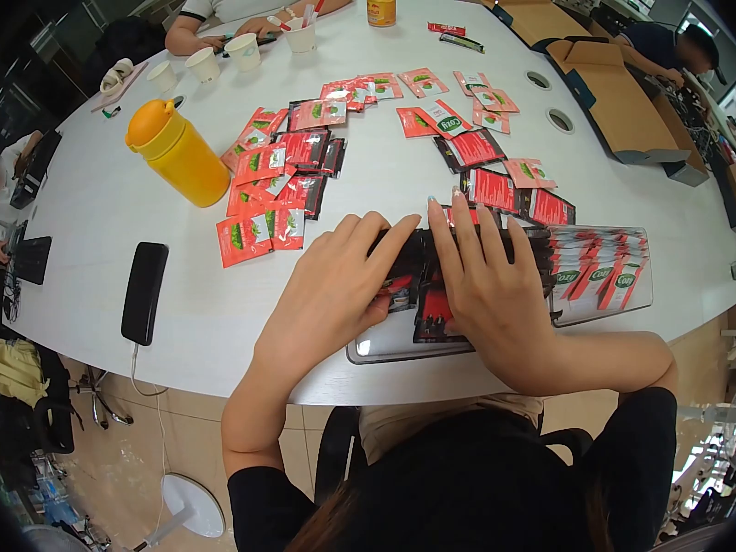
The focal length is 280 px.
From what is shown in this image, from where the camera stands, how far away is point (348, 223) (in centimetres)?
21.9

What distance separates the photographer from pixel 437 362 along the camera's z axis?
304 mm

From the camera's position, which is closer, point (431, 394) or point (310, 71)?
point (431, 394)

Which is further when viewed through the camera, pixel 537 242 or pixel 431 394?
pixel 431 394

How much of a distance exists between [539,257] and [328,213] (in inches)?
9.70

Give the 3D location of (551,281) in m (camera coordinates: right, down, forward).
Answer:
(0.176, 0.005, 0.229)

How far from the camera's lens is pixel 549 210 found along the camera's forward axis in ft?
1.079

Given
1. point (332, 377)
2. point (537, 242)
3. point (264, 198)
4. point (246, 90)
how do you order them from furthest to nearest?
point (246, 90) → point (264, 198) → point (332, 377) → point (537, 242)

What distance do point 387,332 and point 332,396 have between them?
0.097 meters

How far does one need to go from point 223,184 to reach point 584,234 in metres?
0.467

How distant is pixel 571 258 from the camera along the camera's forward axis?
25.1 cm

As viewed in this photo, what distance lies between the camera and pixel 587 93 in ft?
1.116

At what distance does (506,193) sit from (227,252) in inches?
14.74

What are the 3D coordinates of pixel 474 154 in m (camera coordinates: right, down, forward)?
(0.150, -0.170, 0.351)

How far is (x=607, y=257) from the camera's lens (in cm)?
25.0

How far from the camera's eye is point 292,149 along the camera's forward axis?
1.155 feet

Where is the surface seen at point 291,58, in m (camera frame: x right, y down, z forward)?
(-0.157, -0.438, 0.429)

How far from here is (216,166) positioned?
31.1 centimetres

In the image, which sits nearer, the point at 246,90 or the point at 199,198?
the point at 199,198

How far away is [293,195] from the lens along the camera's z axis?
13.40 inches

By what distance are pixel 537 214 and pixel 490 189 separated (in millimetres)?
77

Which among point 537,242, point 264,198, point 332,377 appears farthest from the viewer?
point 264,198

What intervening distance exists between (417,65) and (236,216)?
410mm
